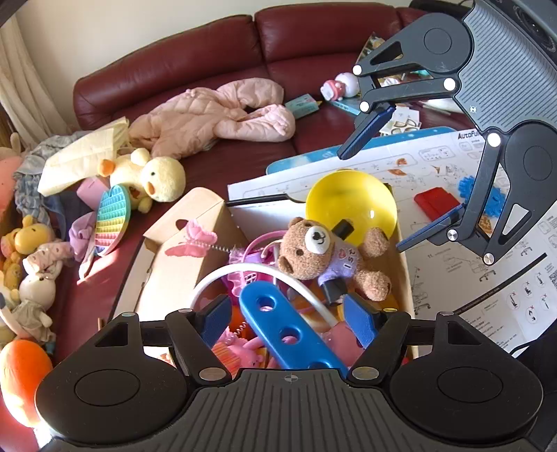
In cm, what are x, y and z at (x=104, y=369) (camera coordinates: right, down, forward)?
(-5.0, 3.6, 5.0)

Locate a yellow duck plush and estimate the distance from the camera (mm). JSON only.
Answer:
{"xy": [153, 177], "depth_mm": 508}

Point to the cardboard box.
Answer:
(181, 243)

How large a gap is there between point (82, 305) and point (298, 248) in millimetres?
556

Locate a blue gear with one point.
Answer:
(467, 187)

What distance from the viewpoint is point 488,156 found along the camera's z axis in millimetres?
103

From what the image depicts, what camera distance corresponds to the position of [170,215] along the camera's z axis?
40.2cm

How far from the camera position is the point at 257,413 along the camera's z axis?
0.144ft

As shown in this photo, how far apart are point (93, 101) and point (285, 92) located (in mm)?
861

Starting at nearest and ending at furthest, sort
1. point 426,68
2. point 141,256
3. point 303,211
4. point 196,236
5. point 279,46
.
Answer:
point 426,68
point 196,236
point 303,211
point 141,256
point 279,46

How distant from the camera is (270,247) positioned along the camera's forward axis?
0.262 metres

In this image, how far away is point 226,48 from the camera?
2.709 feet

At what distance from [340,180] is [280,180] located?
0.926ft

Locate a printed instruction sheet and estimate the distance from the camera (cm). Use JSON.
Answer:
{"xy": [453, 264], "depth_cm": 35.7}

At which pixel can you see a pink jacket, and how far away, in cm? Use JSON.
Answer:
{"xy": [223, 118], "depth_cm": 75.6}

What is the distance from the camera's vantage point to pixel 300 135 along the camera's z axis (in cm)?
79.0

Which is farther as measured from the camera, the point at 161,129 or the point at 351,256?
the point at 161,129

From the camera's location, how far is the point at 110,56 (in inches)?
32.72

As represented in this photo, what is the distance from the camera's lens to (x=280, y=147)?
0.730 metres

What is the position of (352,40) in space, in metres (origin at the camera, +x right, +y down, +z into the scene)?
(0.270, -0.845, 0.865)

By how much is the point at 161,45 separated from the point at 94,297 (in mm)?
982

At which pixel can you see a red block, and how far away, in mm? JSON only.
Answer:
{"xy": [435, 203], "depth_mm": 422}

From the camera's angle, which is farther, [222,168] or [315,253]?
[222,168]
